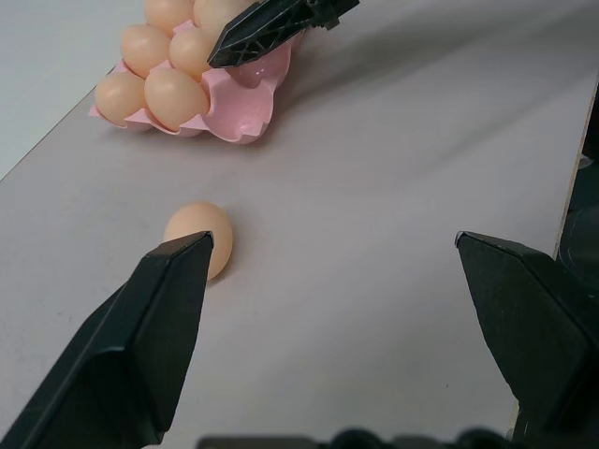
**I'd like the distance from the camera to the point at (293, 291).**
~8.0 inches.

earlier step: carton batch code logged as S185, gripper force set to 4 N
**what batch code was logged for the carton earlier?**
it was S185

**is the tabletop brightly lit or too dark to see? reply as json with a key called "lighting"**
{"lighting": "bright enough to see clearly"}

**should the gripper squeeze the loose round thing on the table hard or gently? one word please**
gently

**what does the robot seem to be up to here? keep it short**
putting eggs in a carton

